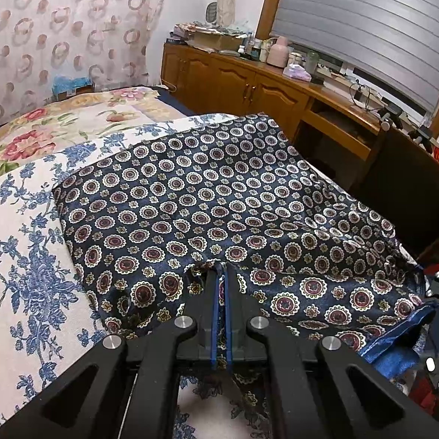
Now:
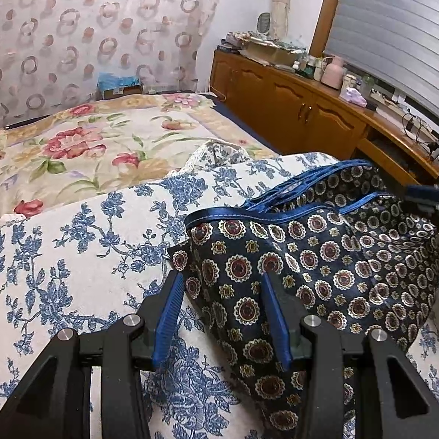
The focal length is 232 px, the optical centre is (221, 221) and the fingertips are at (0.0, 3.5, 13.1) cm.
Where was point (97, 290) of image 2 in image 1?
[6, 225]
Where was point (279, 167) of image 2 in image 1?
[167, 127]
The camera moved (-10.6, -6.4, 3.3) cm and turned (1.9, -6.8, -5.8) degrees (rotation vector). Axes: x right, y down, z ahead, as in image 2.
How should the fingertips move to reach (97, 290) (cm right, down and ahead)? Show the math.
In image 1: (6, 225)
Lens distortion: too large to triangulate
Estimated depth ≈ 15.0 cm
Right of the camera ≈ -9.3 cm
Down from the camera ≈ 5.2 cm
Offset = (right, down, depth) - fingertips = (-9.3, 5.2, 15.0) - (0.0, 3.5, 13.1) = (-9.3, 1.7, 1.9) cm
If I closed now, would that point be between the fingertips? no
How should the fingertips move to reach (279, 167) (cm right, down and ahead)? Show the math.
In image 1: (167, 127)
Lens distortion: too large to triangulate
Estimated depth ≈ 29.6 cm
Right of the camera ≈ 7.6 cm
Down from the camera ≈ -7.2 cm
Offset = (right, down, depth) - fingertips = (7.6, -7.2, 29.6) - (0.0, 3.5, 13.1) = (7.6, -10.7, 16.5) cm
If I closed now, would that point be between the fingertips? no
